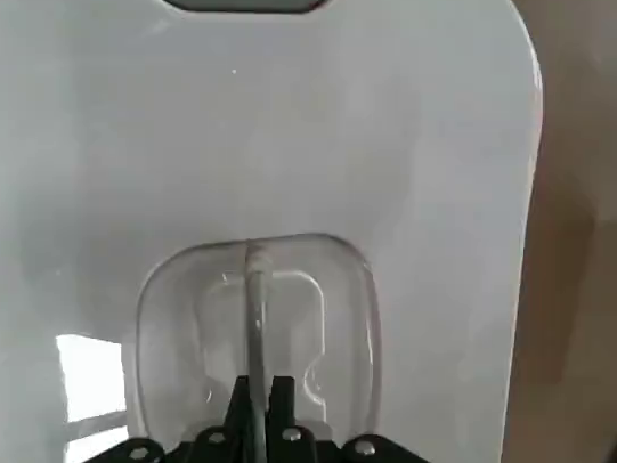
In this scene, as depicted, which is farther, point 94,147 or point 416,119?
point 416,119

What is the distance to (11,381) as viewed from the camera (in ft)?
0.46

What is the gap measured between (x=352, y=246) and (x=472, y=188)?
0.06 meters

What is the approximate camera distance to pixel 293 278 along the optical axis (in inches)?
6.19

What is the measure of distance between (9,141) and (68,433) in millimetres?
99

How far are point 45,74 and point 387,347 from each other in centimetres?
15.4

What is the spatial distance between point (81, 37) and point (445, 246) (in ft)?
0.50

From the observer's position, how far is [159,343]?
0.15 meters

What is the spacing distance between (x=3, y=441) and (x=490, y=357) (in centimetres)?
20.2

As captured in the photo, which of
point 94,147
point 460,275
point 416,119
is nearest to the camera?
point 94,147

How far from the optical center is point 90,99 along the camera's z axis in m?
0.13

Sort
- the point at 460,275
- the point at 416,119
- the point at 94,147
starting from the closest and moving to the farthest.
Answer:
the point at 94,147, the point at 416,119, the point at 460,275

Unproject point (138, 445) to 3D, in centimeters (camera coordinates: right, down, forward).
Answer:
(-4.1, 5.2, 10.4)

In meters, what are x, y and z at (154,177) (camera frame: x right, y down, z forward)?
(-0.050, -0.018, 0.142)

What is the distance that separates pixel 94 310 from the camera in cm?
14.0

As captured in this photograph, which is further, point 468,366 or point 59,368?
point 468,366

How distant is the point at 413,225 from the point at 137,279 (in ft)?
0.35

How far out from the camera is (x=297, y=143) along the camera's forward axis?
0.512 feet

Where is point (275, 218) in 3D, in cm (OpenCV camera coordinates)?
(-1.2, -0.5, 15.8)

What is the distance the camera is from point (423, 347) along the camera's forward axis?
0.625 ft

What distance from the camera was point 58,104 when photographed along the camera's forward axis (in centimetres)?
13.0

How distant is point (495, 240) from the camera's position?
7.63 inches

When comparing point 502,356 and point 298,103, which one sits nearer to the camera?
point 298,103
